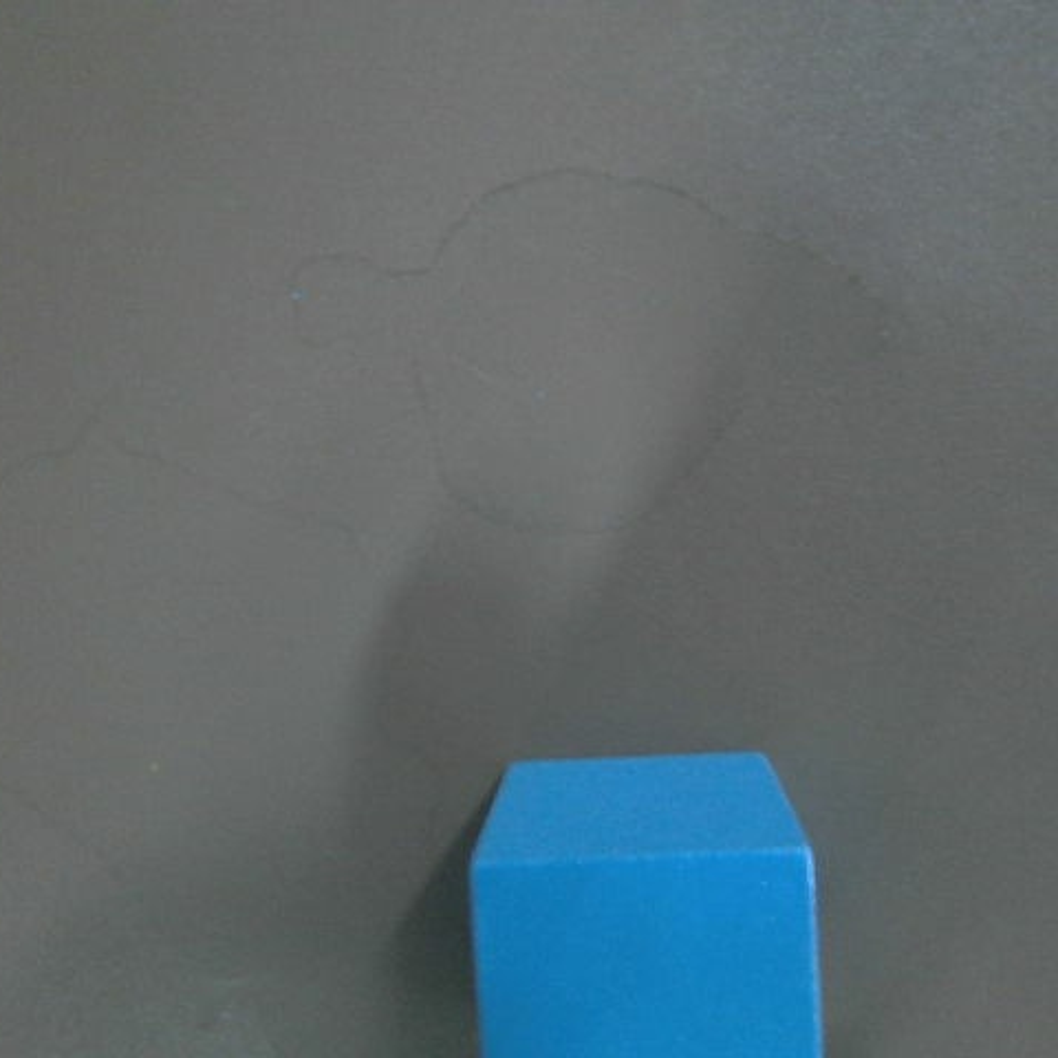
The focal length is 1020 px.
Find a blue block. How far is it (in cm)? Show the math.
Location: (644, 924)
Edges: (472, 905), (814, 905)
Apparent span = 814 − 472 = 342 px
Physical span ≈ 4.9 cm
Depth = focal length × physical span / apparent span = 1020 × 4.9 / 342 = 14.6 cm
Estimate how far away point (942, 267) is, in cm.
19.3
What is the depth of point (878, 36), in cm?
19.0
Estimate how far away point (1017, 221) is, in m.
0.193
